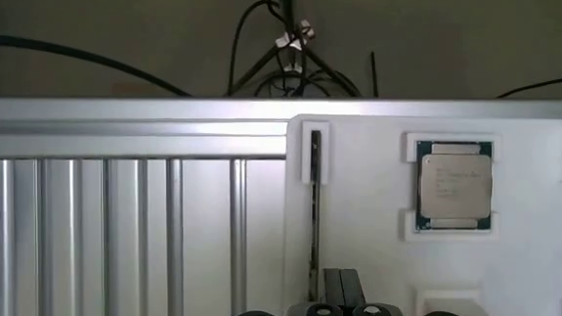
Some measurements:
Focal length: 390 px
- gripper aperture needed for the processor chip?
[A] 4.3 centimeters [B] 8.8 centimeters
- [A] 4.3 centimeters
